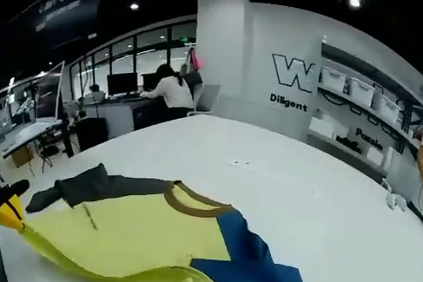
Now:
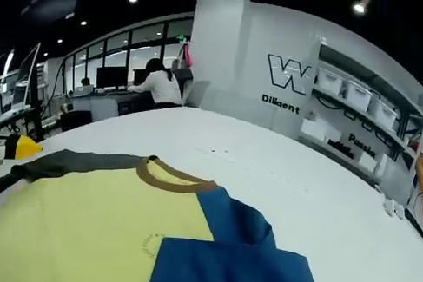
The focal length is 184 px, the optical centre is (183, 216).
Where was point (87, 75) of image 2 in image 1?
[95, 81]
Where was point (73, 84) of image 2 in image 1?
[81, 91]
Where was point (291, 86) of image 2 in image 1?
[297, 84]
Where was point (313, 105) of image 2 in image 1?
[320, 102]
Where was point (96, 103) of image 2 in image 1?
[110, 110]
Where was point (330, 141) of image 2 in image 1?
[338, 137]
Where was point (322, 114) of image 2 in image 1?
[329, 111]
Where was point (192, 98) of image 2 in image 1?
[203, 102]
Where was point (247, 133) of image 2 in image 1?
[260, 140]
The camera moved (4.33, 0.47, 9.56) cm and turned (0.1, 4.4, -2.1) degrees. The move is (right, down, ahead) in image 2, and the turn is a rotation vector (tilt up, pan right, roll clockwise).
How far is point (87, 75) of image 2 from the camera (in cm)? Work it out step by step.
In image 1: (95, 81)
Lens distortion: too large to triangulate
Depth ≈ 344.2 cm
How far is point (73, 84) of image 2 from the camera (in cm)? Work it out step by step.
In image 1: (81, 91)
Lens distortion: too large to triangulate
Depth ≈ 352.3 cm
